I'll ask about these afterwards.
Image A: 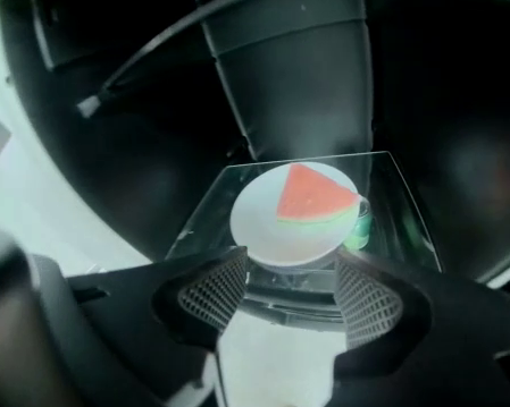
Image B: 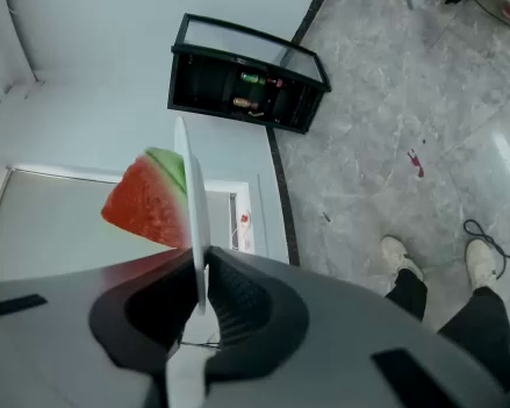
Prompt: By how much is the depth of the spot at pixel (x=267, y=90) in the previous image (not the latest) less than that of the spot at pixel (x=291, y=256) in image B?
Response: 116.6 centimetres

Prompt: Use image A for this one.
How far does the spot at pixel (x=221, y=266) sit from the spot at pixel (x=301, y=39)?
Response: 32.1 centimetres

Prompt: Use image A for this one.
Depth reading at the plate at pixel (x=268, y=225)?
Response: 18.9 centimetres

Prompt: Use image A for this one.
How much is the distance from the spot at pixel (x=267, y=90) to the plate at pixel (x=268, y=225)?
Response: 24.7 centimetres

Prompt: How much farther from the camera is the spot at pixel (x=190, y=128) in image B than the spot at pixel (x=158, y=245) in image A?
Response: 111.0 centimetres

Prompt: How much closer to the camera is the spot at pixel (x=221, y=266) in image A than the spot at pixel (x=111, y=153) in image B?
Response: 92.9 centimetres

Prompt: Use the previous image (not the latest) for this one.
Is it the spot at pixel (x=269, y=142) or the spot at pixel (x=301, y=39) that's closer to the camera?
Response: the spot at pixel (x=301, y=39)

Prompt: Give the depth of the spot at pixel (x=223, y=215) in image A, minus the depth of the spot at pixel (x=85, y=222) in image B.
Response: -62.5 centimetres

